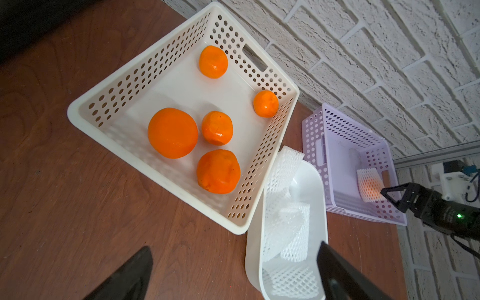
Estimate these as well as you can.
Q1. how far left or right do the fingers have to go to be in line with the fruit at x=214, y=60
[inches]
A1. 1.8 inches left

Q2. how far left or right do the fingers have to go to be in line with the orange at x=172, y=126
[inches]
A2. 3.8 inches left

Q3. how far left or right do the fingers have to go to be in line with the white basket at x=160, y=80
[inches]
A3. 5.7 inches left

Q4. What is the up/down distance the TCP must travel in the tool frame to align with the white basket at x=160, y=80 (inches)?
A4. 2.4 inches up

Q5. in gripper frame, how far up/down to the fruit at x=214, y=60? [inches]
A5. 3.7 inches up

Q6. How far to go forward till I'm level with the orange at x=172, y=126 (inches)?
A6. 7.2 inches

